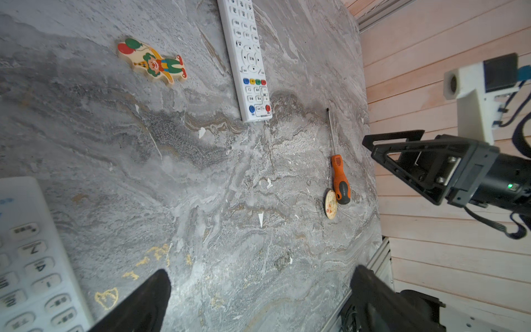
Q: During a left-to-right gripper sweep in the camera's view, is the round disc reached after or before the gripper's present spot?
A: After.
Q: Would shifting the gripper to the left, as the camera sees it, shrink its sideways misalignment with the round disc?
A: No.
